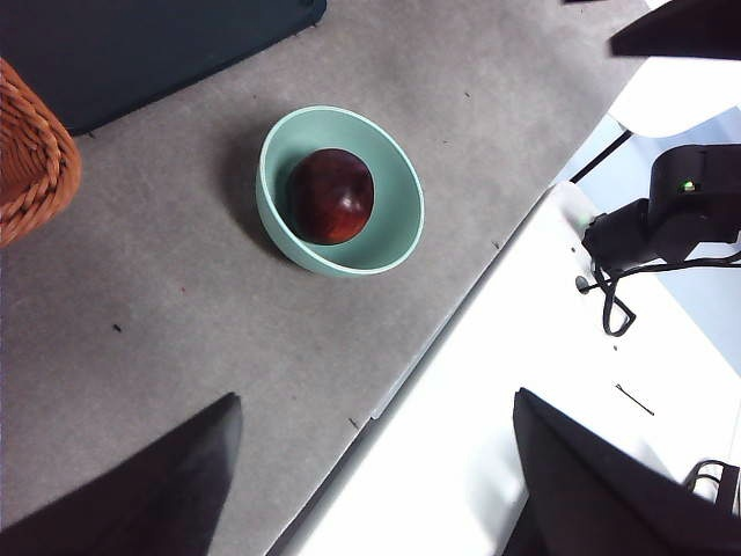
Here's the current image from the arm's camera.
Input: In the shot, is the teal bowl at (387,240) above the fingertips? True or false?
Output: true
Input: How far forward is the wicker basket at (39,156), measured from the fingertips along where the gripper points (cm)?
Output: 15.3
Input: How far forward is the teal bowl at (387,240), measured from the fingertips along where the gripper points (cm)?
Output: 26.0
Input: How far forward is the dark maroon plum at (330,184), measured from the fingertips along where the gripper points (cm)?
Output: 23.3
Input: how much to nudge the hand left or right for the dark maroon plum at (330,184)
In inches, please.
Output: 1.3 to the left
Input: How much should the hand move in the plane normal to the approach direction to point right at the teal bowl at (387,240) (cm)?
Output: 0.5 to the right, 3.6 down
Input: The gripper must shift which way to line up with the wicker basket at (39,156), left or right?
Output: left
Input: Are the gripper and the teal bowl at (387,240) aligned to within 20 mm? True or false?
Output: false
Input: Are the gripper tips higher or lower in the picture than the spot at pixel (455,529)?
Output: higher
